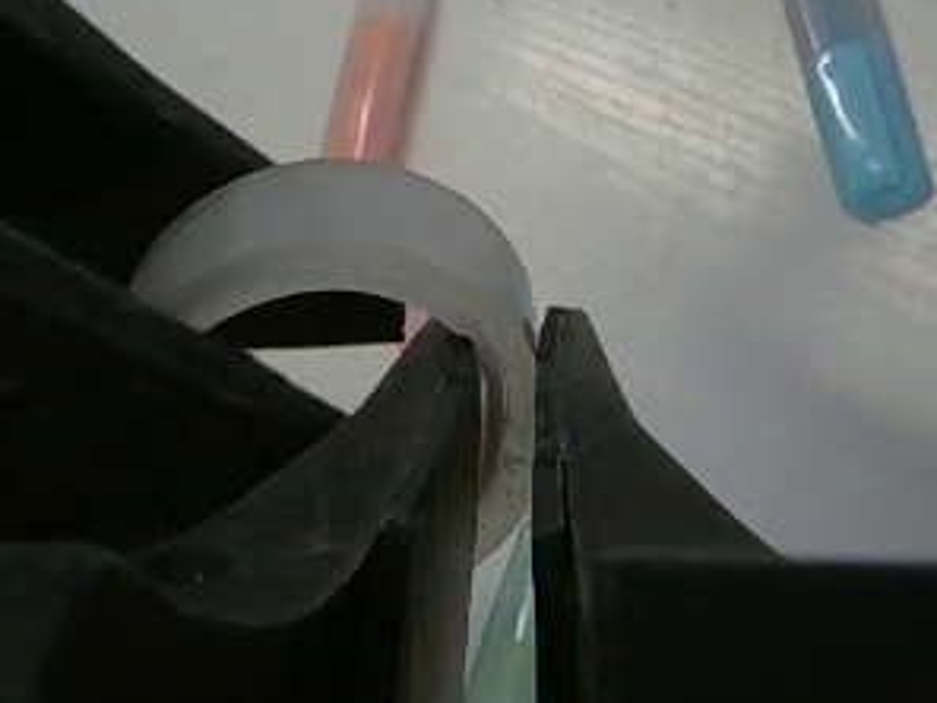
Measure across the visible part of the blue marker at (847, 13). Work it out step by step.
Physical size ≈ 2.4 cm
Endpoints: (794, 29), (879, 4)
Size in pixels = sqrt((879 - 794)^2 + (29 - 4)^2) = 89 px
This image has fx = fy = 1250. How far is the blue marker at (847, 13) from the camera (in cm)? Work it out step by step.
Distance = focal length * physical size / size in pixels = 1250 * 2.4 / 89 = 33.7 cm
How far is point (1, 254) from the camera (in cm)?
11.5
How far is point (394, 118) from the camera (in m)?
0.40
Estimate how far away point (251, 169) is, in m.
0.15
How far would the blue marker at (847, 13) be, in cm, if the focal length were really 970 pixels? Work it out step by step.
Distance = focal length * physical size / size in pixels = 970 * 2.4 / 89 = 26.2 cm
